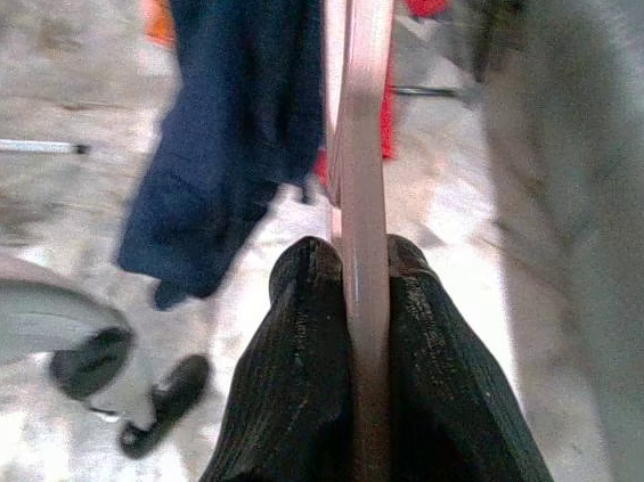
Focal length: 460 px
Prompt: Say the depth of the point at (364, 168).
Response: Relative to the camera, the point at (364, 168) sits at a depth of 2.9 inches.

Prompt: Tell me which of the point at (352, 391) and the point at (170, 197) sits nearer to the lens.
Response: Of the point at (170, 197) and the point at (352, 391), the one nearer the lens is the point at (352, 391).

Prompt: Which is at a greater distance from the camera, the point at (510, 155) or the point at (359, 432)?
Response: Between the point at (359, 432) and the point at (510, 155), the one that lies farther from the camera is the point at (510, 155).

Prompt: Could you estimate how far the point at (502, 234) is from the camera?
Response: The camera sees the point at (502, 234) at a depth of 34.3 inches.

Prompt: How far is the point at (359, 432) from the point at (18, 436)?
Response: The distance of the point at (359, 432) from the point at (18, 436) is about 36.5 inches.

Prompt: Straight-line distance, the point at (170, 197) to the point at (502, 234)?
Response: In the real scene, the point at (170, 197) and the point at (502, 234) are separated by 29.7 inches, point to point.

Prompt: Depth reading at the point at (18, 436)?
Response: The camera is separated from the point at (18, 436) by 30.4 inches.

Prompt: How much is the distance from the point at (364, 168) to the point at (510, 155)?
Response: The distance separating the point at (364, 168) and the point at (510, 155) is roughly 37.8 inches.

